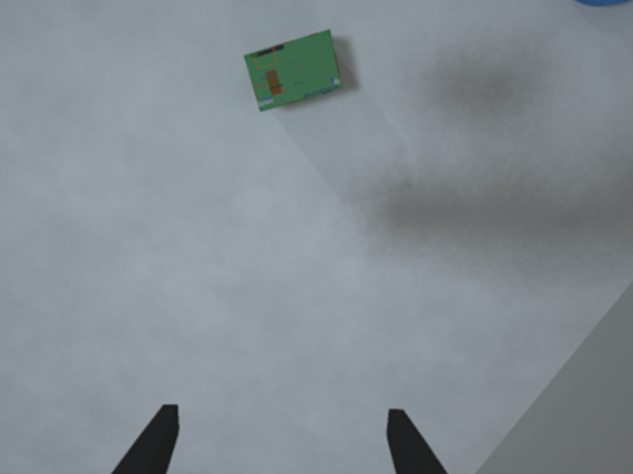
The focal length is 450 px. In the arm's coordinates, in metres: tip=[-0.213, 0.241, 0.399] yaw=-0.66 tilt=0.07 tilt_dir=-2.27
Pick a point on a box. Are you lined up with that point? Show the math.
Box: at (294, 70)
Where the gripper would land: (289, 168)
Error right in the picture: about 0.003 m
Error up in the picture: about 0.083 m
Picture right, in the arm's axes = (cos(yaw), sin(yaw)) = (cos(-0.66), sin(-0.66)) = (0.790, -0.613)
Picture up, in the arm's axes = (-sin(yaw), cos(yaw)) = (0.613, 0.790)
Move = error right * picture right + error up * picture up = 0.003 * (0.790, -0.613) + 0.083 * (0.613, 0.790) = (0.053, 0.064) m
Goal = tip + move = (-0.213, 0.241) + (0.053, 0.064) = (-0.160, 0.305) m
Distance to move = sqrt(0.053^2 + 0.064^2) = 0.083 m
Lined up (within 0.02 m)? 0.083 >= 0.02, so no
